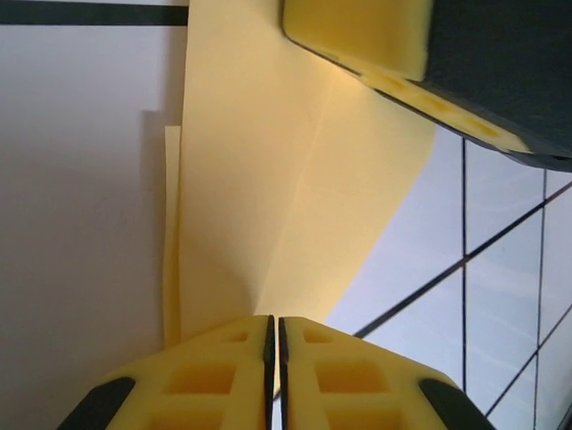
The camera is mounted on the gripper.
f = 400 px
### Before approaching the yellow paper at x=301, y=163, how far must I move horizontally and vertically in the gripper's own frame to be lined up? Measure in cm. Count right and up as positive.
[0.7, 2.9]

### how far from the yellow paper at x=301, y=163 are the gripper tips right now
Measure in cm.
4.4

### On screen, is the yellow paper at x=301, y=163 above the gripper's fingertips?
yes

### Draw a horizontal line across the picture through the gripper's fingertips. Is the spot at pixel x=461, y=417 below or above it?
below

